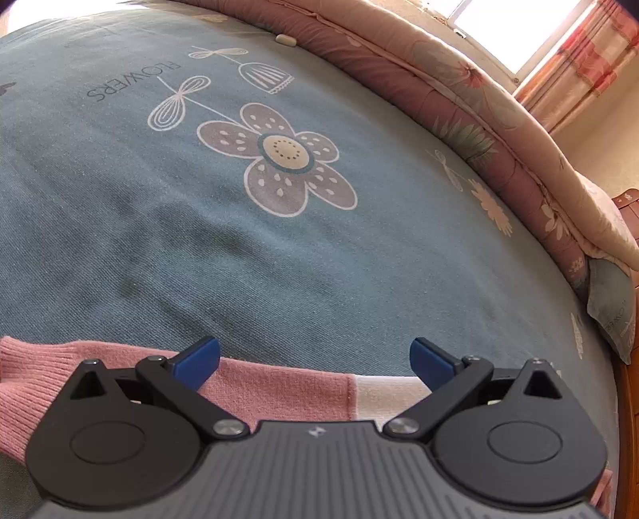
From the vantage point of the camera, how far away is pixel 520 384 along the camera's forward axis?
0.225 feet

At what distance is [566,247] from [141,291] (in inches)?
38.16

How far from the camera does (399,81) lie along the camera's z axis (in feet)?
1.843

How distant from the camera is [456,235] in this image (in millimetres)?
378

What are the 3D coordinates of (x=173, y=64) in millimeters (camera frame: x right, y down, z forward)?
(-191, -275, 293)

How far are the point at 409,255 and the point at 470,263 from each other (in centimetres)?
12.5

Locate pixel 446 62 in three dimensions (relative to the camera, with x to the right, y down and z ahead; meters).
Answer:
(0.294, -0.469, 0.507)

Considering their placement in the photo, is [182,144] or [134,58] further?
[134,58]

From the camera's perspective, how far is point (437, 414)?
64mm

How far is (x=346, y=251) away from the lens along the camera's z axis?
254 mm

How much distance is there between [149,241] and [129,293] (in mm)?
39

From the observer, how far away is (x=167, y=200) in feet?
0.634

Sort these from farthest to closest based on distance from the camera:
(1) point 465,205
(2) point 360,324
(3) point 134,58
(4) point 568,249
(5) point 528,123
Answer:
(4) point 568,249 > (5) point 528,123 > (1) point 465,205 > (3) point 134,58 > (2) point 360,324

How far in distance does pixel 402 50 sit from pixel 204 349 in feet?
2.358

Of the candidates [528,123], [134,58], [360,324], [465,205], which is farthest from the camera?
[528,123]

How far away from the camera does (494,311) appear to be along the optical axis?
1.087 feet

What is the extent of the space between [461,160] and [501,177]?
0.374ft

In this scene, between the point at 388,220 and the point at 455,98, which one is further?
the point at 455,98

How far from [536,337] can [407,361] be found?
32.1 cm

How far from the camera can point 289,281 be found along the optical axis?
0.210 m

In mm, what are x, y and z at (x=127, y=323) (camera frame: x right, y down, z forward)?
(-106, 30, 142)

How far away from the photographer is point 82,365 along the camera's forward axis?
2.94 inches

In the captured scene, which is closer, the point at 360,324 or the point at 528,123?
the point at 360,324
